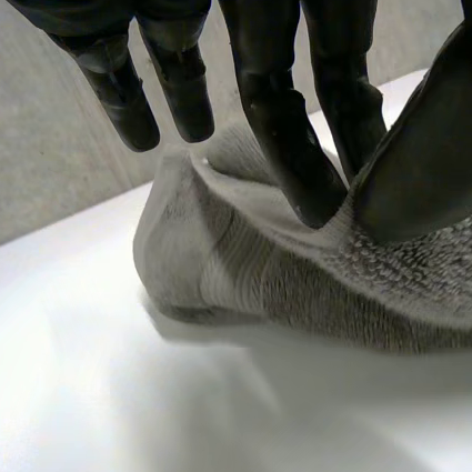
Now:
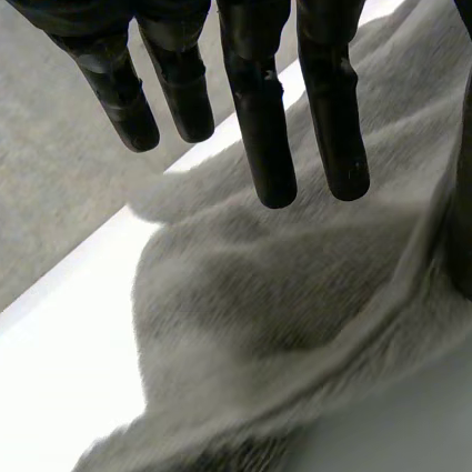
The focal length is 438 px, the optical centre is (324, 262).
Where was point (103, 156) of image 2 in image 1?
[70, 156]
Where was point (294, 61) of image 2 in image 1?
hidden
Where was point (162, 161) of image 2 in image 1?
[132, 179]
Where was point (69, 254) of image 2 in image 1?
out of view
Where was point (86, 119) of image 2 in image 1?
[63, 114]
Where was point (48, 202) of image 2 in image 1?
out of view
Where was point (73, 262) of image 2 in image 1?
out of view
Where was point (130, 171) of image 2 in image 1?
[94, 180]
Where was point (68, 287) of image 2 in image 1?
out of view
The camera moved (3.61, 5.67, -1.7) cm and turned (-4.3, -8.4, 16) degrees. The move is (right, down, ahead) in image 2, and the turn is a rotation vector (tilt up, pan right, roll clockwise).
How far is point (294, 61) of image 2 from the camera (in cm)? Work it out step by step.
Same point in image 1: hidden, so can't triangulate
Depth ~ 75.9 cm
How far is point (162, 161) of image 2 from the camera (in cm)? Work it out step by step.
Same point in image 1: (132, 179)
Lens distortion: small
Corrected for the turn = (132, 179) rotated by (4.3, 8.4, -16) degrees = (183, 196)
Parallax in y = 196 - 161 = 35 px
Pixels from centre = 196 - 262 = -66 px
Depth = (focal length * move down - pixels from centre * move ahead) / parallax = (438 * 5.67 - (-66) * (-1.7)) / 35 = (2483.46 - 112.2) / 35 = 2371.26 / 35 = 67.8 cm
